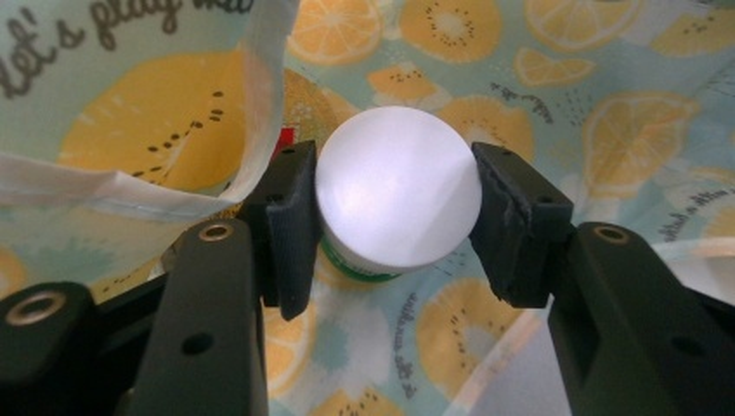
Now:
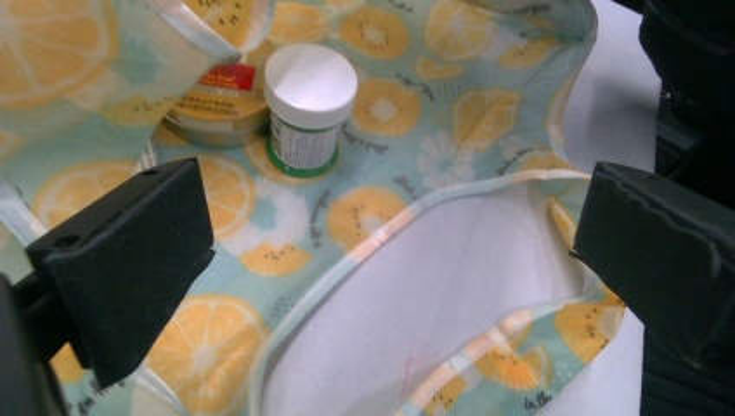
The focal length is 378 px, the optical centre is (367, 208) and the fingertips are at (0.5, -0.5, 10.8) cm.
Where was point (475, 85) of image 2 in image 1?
[616, 90]
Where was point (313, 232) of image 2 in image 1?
[400, 367]
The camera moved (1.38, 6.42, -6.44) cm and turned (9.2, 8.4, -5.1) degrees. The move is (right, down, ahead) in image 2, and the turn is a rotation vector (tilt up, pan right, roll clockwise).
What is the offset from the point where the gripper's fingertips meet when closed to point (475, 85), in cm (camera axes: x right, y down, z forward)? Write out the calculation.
In image 1: (616, 90)
Lens distortion: small
With the camera's turn undone = (616, 90) rotated by (-9.2, -8.4, 5.1) degrees = (543, 178)
Disparity in y = 178 - 85 = 93 px
Pixels from centre = 178 - 208 = -30 px
Depth = (focal length × move down - pixels from centre × move ahead) / disparity = (378 × 6.42 - (-30) × (-6.44)) / 93 = (2426.76 - 193.2) / 93 = 2233.56 / 93 = 24.0 cm
Right of the camera = (x - centre x) × depth / focal length = (475 - 367) × 24.0 / 378 = 6.9 cm
Down from the camera = (y - centre y) × depth / focal length = (85 - 208) × 24.0 / 378 = -7.8 cm
From the fingertips = (right, down, depth) - fingertips = (6.9, -7.8, 24.0) - (0.5, -0.5, 10.8) = (6.4, -7.3, 13.2) cm
Between the fingers? no
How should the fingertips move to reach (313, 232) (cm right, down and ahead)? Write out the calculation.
In image 1: (400, 367)
Lens distortion: small
With the camera's turn undone = (400, 367) rotated by (-9.2, -8.4, 5.1) degrees = (326, 444)
Disparity in y = 444 - 232 = 212 px
Pixels from centre = 444 - 208 = 236 px
Depth = (focal length × move down - pixels from centre × move ahead) / disparity = (378 × 6.42 - 236 × (-6.44)) / 212 = (2426.76 - (-1519.84)) / 212 = 3946.6 / 212 = 18.6 cm
Right of the camera = (x - centre x) × depth / focal length = (313 - 367) × 18.6 / 378 = -2.7 cm
Down from the camera = (y - centre y) × depth / focal length = (232 - 208) × 18.6 / 378 = 1.2 cm
From the fingertips = (right, down, depth) - fingertips = (-2.7, 1.2, 18.6) - (0.5, -0.5, 10.8) = (-3.2, 1.7, 7.8) cm
Between the fingers? no
